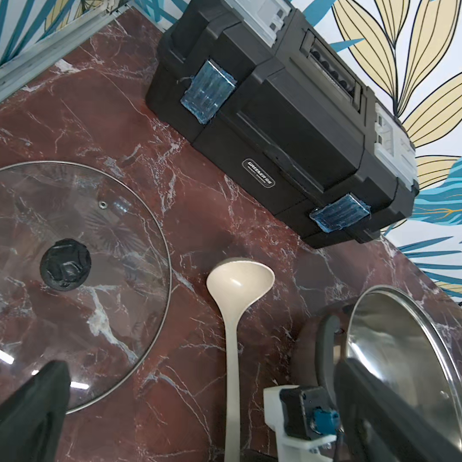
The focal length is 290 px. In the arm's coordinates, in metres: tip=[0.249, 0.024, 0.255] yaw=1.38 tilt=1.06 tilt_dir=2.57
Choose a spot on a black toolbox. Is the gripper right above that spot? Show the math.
Black toolbox: at (255, 89)
Spot straight below the gripper: (62, 366)
Offset right in the image ≈ 0.135 m
Offset up in the image ≈ 0.279 m
Image right, in the arm's axes = (cos(yaw), sin(yaw)) = (cos(1.38), sin(1.38)) = (0.190, 0.982)
Image up, in the arm's axes = (-sin(yaw), cos(yaw)) = (-0.982, 0.190)
Move = offset right × image right + offset up × image up = 0.135 × (0.190, 0.982) + 0.279 × (-0.982, 0.190) = (-0.248, 0.186) m
New position = tip + move = (0.249, 0.024) + (-0.248, 0.186) = (0.001, 0.210) m
Length of the move = √((-0.248)² + 0.186²) = 0.310 m
Lined up (within 0.02 m)? 0.310 ≥ 0.02, so no
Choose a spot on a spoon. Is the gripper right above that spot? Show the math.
Spoon: at (241, 278)
Spot straight below the gripper: (62, 366)
Offset right in the image ≈ 0.188 m
Offset up in the image ≈ 0.093 m
Image right, in the arm's axes = (cos(yaw), sin(yaw)) = (cos(1.38), sin(1.38)) = (0.190, 0.982)
Image up, in the arm's axes = (-sin(yaw), cos(yaw)) = (-0.982, 0.190)
Move = offset right × image right + offset up × image up = 0.188 × (0.190, 0.982) + 0.093 × (-0.982, 0.190) = (-0.056, 0.202) m
New position = tip + move = (0.249, 0.024) + (-0.056, 0.202) = (0.193, 0.226) m
Length of the move = √((-0.056)² + 0.202²) = 0.210 m
Lined up (within 0.02 m)? 0.210 ≥ 0.02, so no
